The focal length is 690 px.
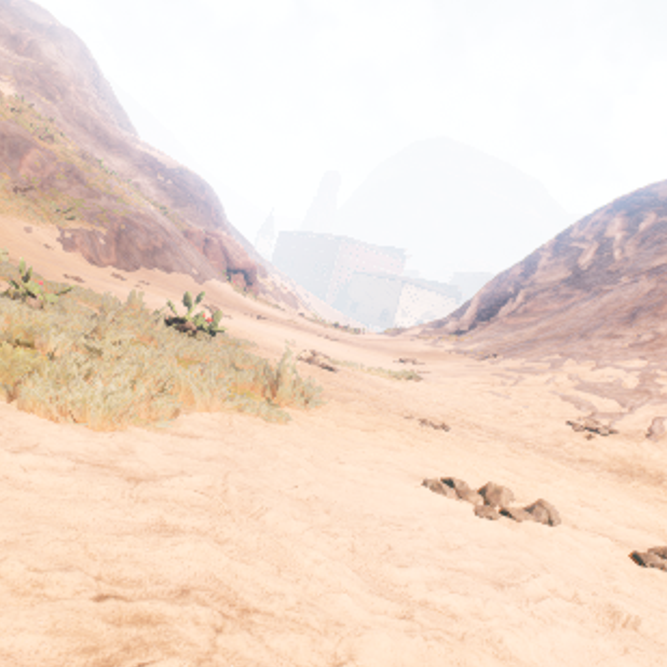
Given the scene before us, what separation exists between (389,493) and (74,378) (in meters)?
1.71

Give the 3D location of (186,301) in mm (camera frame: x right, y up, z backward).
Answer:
(-1947, 441, -8815)

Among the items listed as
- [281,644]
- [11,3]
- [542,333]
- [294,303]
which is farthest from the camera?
[11,3]

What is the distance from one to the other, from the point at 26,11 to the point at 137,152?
21933 mm

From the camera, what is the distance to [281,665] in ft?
5.56

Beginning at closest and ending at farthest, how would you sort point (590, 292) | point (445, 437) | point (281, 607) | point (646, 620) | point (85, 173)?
1. point (281, 607)
2. point (646, 620)
3. point (445, 437)
4. point (590, 292)
5. point (85, 173)

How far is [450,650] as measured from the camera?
81.7 inches

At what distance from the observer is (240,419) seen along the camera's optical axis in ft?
14.4

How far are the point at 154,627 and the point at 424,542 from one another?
5.34ft

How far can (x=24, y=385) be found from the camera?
3263 millimetres

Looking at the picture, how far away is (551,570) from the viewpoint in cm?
325

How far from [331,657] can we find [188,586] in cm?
41

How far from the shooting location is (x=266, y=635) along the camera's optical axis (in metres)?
1.77

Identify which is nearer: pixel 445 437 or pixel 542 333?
pixel 445 437

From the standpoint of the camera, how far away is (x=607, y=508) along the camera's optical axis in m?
5.53

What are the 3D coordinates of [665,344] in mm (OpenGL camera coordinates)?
(6121, -74, -14375)

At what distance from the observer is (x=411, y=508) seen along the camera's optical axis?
3.49m

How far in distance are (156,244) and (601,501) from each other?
24345 mm

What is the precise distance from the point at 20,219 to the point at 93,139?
112ft

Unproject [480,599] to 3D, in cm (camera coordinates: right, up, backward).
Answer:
(45, -85, -251)

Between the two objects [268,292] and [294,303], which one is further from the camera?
[294,303]

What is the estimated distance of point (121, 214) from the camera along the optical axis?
2682 cm

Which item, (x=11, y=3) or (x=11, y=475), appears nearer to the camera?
(x=11, y=475)
